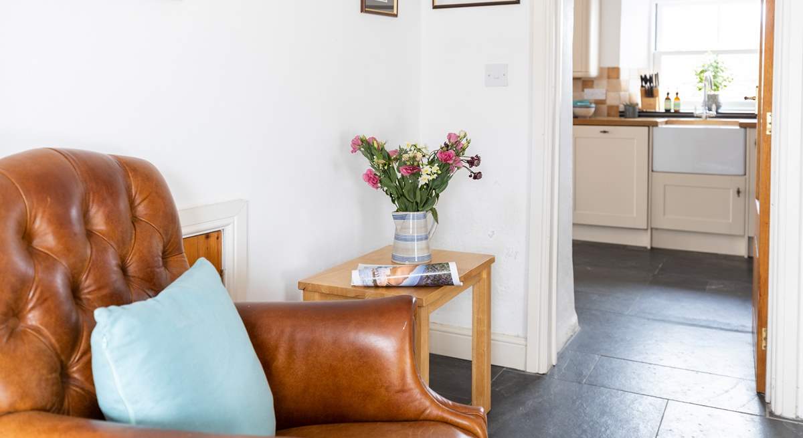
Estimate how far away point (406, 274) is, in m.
2.215
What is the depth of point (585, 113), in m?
5.777
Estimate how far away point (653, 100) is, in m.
6.070
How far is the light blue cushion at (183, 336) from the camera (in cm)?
124.1
